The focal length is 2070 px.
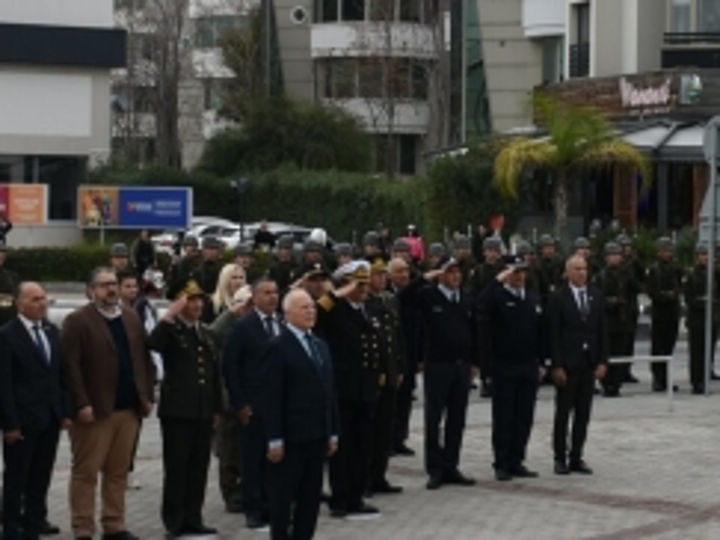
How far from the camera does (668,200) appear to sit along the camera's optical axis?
4896cm

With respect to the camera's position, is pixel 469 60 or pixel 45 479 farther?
pixel 469 60

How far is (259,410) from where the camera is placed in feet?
45.8

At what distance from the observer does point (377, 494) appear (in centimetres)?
1668

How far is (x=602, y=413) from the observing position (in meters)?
23.0

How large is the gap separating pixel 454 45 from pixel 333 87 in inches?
238

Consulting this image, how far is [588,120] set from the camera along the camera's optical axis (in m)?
44.0

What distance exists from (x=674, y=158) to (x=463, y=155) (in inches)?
189

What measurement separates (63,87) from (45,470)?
172 feet

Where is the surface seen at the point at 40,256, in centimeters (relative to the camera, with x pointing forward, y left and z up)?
(4380, 647, 29)

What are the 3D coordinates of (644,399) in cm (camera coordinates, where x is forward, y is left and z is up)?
(2488, -342, -156)

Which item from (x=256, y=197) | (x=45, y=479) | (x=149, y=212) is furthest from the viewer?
(x=256, y=197)

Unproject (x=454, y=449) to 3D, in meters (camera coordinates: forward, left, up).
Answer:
(17.06, -0.78, -1.46)

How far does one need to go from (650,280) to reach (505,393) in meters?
10.3

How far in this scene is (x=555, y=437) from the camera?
691 inches

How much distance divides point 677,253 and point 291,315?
18022mm

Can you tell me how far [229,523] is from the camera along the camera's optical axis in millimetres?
15468

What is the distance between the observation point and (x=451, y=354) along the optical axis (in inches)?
663

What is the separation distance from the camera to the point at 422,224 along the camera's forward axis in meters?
50.9

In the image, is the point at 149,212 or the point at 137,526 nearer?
the point at 137,526

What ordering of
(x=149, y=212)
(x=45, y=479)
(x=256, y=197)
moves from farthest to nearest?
(x=256, y=197) → (x=149, y=212) → (x=45, y=479)

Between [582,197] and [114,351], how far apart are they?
116 feet

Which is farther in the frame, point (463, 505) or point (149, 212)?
point (149, 212)
